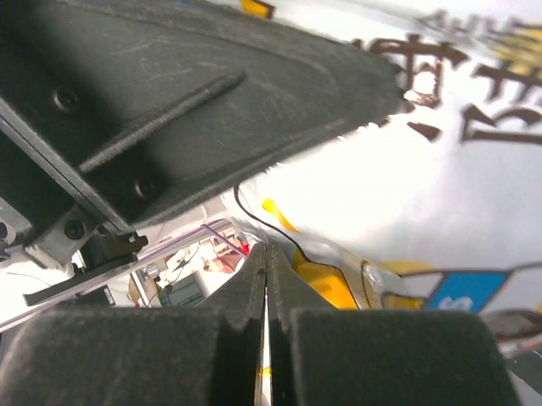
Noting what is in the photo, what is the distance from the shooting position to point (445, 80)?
0.239 ft

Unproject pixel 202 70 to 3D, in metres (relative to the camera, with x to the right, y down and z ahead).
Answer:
(-0.016, -0.031, 0.076)

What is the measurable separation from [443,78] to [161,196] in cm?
8.0

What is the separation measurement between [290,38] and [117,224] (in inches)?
2.82

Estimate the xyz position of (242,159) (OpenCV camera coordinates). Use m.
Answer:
(-0.008, -0.013, 0.090)

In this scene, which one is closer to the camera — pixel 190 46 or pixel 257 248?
pixel 190 46

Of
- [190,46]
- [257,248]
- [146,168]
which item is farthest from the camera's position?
[257,248]

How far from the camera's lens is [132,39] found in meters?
0.07

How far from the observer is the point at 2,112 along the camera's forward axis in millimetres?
79

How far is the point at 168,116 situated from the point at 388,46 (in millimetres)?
53

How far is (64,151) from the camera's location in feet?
0.28

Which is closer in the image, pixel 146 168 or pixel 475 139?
pixel 475 139

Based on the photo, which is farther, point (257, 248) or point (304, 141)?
point (257, 248)

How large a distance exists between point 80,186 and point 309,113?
0.06m

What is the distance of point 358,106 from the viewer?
75mm

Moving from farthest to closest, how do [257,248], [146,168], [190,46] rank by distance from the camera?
1. [257,248]
2. [146,168]
3. [190,46]

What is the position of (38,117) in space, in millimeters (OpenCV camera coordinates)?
(-57, -22, 81)

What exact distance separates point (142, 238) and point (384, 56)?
0.43m

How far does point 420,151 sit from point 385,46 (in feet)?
0.09

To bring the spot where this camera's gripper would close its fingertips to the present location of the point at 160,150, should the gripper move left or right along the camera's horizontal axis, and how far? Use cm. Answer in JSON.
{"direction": "left", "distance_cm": 3.0}

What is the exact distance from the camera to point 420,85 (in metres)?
0.07

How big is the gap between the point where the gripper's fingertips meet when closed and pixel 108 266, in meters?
0.34

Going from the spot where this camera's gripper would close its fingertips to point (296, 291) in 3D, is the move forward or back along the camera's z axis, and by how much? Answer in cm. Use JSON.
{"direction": "back", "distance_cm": 6.0}

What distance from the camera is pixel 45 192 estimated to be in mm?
93

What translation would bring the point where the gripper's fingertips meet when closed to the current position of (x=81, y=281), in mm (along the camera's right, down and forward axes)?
(-230, 72, 252)

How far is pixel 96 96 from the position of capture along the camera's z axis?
0.283 feet

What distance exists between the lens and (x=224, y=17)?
6.8 centimetres
